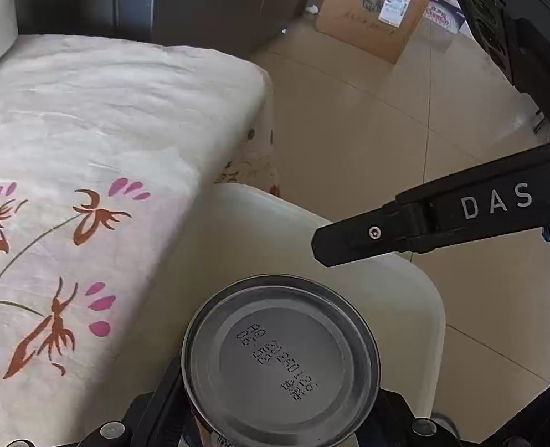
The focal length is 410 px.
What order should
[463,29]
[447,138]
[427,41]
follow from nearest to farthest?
[447,138] → [427,41] → [463,29]

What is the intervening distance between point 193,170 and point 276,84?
2.371ft

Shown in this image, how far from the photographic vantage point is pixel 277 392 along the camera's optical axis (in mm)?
71

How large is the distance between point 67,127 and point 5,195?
66 millimetres

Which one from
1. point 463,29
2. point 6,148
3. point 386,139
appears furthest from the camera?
point 463,29

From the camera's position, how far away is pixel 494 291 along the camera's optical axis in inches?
25.25

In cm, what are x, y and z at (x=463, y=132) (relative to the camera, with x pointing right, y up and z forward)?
(62.2, 32.6, 99.7)

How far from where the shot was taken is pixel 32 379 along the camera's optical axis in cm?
11.0

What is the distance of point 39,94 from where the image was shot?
0.730ft

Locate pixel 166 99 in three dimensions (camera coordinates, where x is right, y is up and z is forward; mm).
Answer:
(-78, 94, 234)

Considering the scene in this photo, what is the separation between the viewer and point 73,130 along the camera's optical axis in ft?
0.662

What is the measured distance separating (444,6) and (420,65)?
1179mm

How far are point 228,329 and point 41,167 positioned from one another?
181 mm

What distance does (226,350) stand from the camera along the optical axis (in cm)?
7.5

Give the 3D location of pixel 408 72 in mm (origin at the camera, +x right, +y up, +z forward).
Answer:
(497, 586, 1146)

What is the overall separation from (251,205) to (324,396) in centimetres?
20.7

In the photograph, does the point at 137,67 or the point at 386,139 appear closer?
the point at 137,67

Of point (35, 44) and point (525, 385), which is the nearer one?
point (35, 44)

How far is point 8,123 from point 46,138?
53 millimetres

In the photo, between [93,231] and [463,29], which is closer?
[93,231]

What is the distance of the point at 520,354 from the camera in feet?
1.860

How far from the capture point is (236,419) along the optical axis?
0.065m

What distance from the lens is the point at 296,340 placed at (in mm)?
79
